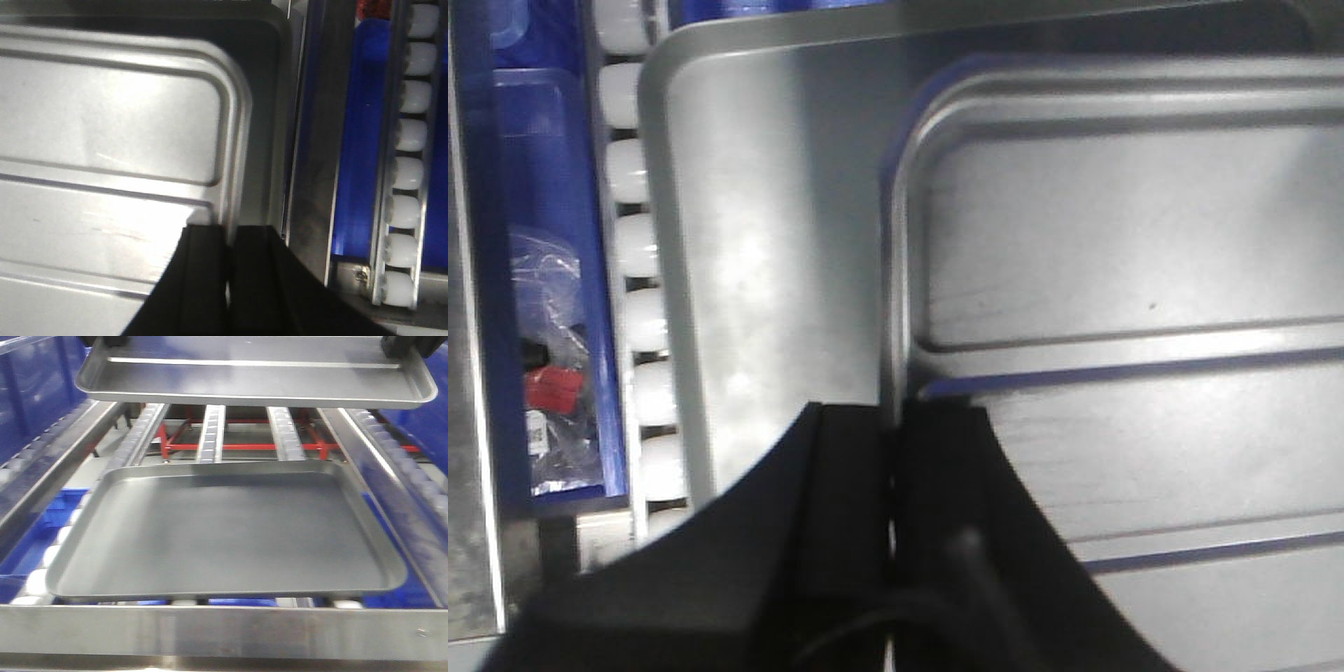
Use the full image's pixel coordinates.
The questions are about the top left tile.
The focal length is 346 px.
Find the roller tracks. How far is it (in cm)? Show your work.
Pixel: (410, 175)
Edge pixels: (380, 150), (430, 155)
Apparent size = √((430 − 380)² + (155 − 150)²) = 50 px
Actual size ≈ 4.1 cm
Depth = focal length × actual size / apparent size = 346 × 4.1 / 50 = 28.4 cm
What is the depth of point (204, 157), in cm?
12.5
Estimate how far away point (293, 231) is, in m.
0.295
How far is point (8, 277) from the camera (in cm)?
14.3
